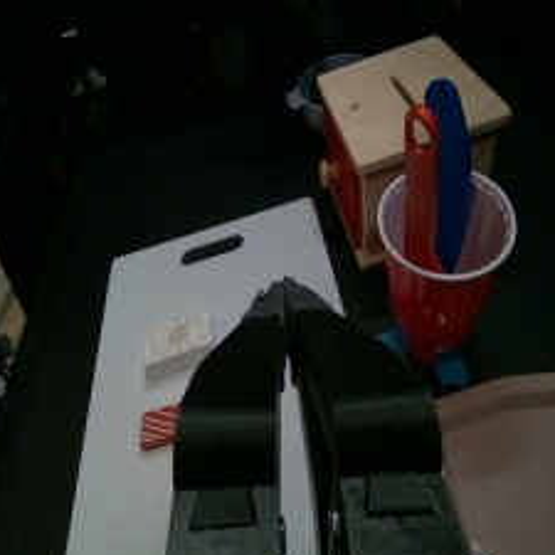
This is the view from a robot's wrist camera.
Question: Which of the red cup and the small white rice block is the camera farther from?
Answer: small white rice block

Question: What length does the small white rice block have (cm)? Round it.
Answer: 8

